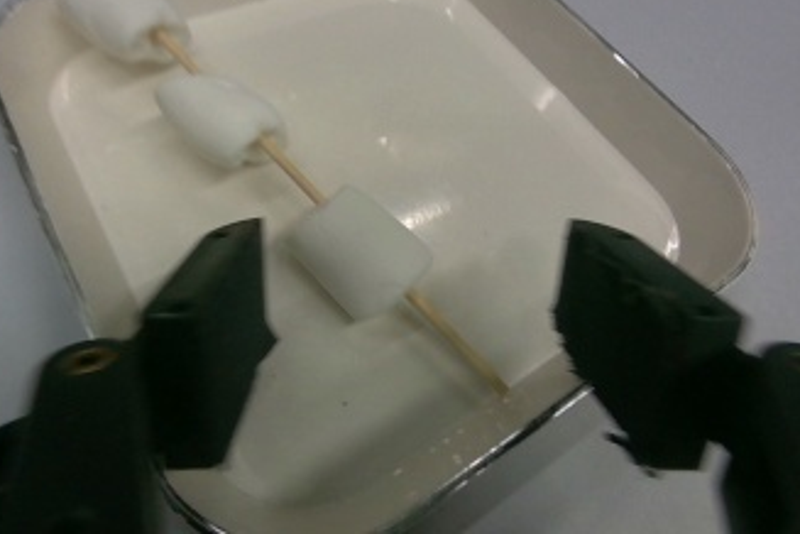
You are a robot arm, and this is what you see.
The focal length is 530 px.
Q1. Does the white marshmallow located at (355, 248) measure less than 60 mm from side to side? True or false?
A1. True

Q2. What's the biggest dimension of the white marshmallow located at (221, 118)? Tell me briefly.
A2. Around 27 mm, longest side.

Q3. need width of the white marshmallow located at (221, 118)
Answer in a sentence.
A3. I'd estimate 18 mm.

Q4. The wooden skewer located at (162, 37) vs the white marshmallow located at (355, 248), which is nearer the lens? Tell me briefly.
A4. Going with the white marshmallow.

